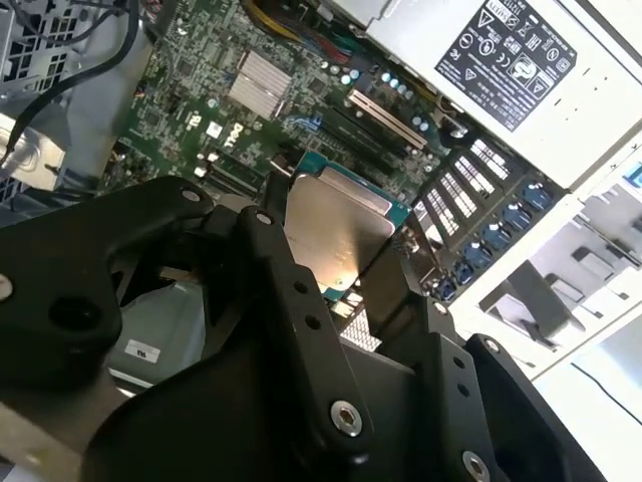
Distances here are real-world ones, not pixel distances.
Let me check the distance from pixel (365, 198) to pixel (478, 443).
About 0.087 m.
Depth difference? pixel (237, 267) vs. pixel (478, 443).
About 0.028 m.
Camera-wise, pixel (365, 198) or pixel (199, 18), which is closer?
Pixel (365, 198).
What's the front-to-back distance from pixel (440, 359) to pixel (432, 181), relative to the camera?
About 0.321 m.
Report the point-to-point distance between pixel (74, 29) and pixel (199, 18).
About 0.111 m.
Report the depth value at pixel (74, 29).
About 0.341 m.
